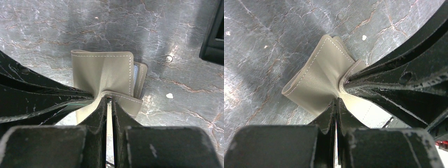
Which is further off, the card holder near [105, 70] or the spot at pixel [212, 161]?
The card holder near [105, 70].
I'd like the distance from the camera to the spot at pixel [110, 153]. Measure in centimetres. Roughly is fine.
About 11 cm.
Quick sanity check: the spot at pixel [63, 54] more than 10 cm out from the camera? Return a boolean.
True
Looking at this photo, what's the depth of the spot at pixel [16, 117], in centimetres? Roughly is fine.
About 7 cm.
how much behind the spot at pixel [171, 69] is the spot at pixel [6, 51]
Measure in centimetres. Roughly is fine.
About 5 cm.
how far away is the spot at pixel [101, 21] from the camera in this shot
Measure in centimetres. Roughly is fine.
About 14 cm.
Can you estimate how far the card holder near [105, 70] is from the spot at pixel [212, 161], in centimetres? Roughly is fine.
About 12 cm.
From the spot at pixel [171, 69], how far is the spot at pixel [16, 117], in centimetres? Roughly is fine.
About 13 cm.
